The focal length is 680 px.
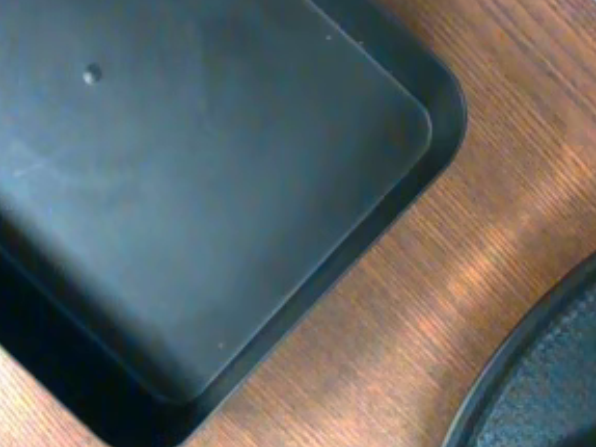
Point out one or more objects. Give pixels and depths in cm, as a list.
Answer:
- shallow black tray (104,127): 29.3 cm

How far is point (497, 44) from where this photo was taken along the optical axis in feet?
0.887

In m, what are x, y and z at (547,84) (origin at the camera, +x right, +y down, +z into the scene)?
(0.101, -0.056, 0.268)

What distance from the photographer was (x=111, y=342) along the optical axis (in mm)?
296

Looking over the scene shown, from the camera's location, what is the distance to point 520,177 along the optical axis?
27.0 cm

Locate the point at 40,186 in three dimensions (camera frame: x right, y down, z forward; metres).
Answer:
(-0.109, -0.015, 0.298)

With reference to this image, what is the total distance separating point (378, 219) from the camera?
27.5cm

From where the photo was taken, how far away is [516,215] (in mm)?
271

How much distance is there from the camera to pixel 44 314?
294mm

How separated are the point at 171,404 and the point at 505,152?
176mm

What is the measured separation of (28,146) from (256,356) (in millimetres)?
132

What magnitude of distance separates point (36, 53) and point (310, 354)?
0.171 m

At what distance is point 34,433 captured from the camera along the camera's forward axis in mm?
305

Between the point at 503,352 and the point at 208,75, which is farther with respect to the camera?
the point at 208,75

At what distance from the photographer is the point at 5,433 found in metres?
0.307

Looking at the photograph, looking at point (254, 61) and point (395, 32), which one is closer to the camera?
point (395, 32)

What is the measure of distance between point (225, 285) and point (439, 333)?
0.302 feet
